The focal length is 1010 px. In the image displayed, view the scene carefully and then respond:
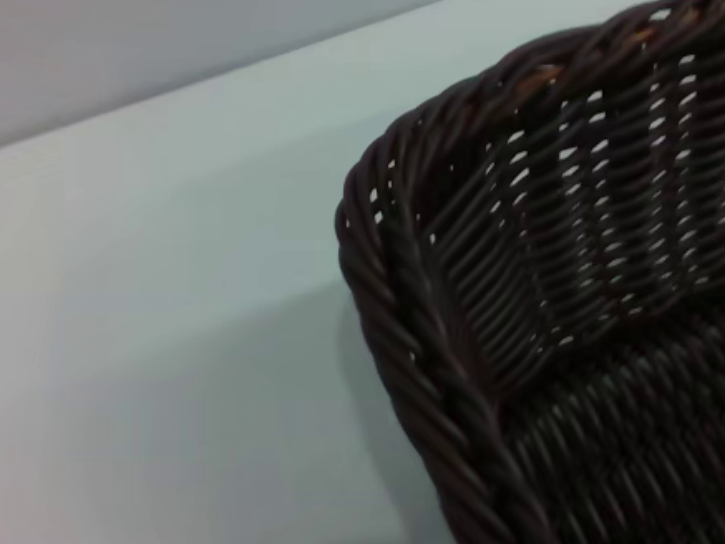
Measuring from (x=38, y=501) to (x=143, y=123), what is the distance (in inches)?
8.15

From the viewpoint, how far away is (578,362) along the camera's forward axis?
0.402 m

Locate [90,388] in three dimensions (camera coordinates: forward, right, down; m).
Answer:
(0.434, -0.116, 0.050)

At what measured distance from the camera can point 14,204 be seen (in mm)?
504

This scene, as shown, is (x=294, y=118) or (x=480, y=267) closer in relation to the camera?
(x=480, y=267)

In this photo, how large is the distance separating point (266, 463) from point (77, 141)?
0.216 meters

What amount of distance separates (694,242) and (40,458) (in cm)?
27.7

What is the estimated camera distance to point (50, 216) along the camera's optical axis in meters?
0.496

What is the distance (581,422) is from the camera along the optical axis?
39.3 cm

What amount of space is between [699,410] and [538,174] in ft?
0.400

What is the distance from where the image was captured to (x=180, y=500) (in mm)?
399

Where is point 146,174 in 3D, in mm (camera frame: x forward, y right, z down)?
(504, -107, -48)

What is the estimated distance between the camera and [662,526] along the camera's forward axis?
365 millimetres

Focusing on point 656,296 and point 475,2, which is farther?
point 475,2

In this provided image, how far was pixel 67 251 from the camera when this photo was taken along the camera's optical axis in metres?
0.481

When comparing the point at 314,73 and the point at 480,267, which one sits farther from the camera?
the point at 314,73

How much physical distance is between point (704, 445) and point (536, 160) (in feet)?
0.435

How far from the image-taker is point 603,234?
0.373 metres

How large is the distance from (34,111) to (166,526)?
9.24 inches

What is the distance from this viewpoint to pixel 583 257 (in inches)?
14.84

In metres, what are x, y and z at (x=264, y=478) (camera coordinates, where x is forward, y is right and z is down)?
(0.400, -0.039, 0.082)
